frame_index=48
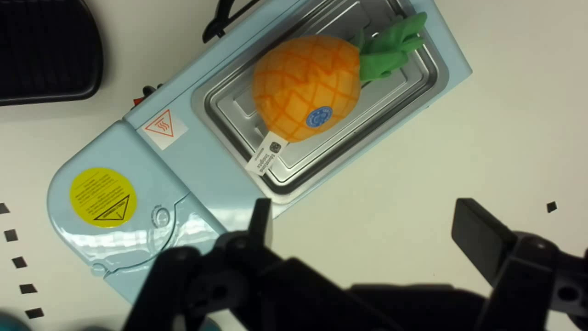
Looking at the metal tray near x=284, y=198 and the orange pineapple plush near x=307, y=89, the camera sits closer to the orange pineapple plush.
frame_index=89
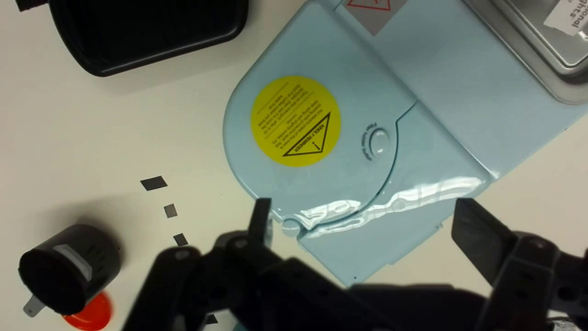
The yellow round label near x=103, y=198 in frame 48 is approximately 6 cm in width.
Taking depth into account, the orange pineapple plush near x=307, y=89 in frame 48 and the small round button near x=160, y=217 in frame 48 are 21 cm apart.
